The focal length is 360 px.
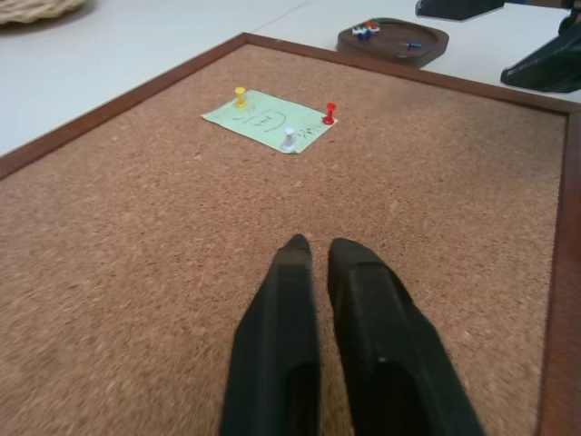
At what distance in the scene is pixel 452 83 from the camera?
0.883 feet

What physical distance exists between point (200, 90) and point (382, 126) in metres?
0.136

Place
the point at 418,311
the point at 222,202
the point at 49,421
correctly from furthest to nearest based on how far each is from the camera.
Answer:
the point at 222,202 → the point at 49,421 → the point at 418,311

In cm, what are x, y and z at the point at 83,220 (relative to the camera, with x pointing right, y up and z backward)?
(-9.8, 0.0, -16.8)

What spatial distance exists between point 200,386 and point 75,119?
0.198m

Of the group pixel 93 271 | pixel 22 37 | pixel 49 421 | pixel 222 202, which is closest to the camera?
pixel 49 421

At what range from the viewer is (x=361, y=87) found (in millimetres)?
265

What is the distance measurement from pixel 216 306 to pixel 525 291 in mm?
122

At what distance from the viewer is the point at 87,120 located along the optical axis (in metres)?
0.229

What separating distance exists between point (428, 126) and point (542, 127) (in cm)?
7.4

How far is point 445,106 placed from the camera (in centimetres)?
24.5

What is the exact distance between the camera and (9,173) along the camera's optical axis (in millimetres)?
193

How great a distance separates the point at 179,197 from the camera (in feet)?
0.590

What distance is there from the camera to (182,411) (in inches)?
4.34

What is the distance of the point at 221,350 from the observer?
12.4cm

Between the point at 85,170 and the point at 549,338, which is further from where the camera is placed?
the point at 85,170

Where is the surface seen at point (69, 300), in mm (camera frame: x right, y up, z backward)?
(-86, -31, -138)

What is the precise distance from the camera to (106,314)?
133 millimetres

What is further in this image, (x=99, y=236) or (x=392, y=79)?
(x=392, y=79)

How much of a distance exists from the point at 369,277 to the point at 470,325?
75mm

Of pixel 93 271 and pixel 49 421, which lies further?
pixel 93 271

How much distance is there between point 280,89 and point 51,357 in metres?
0.215

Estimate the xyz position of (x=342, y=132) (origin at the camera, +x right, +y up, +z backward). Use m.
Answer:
(0.032, 0.055, -0.222)
